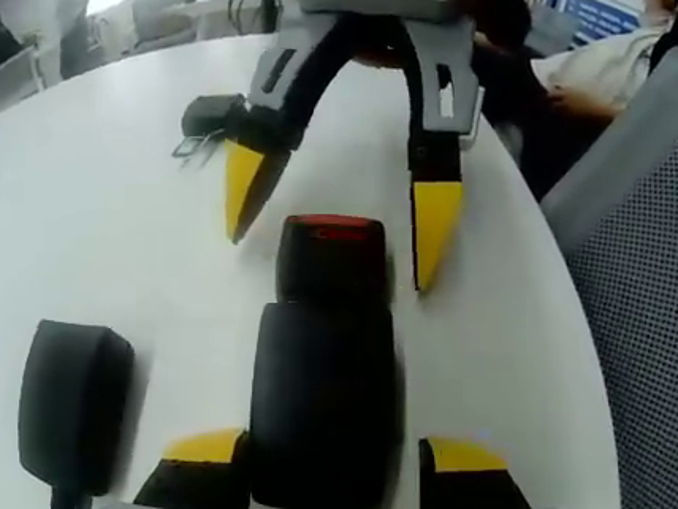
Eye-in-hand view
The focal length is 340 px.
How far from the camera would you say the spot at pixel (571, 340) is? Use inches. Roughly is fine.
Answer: Roughly 6 inches.
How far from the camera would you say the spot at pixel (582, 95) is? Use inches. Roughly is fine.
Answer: Roughly 26 inches.
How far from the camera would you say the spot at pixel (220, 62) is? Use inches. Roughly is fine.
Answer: Roughly 16 inches.
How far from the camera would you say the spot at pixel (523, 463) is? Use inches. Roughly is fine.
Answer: Roughly 4 inches.
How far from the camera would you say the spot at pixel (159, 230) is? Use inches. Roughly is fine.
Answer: Roughly 7 inches.
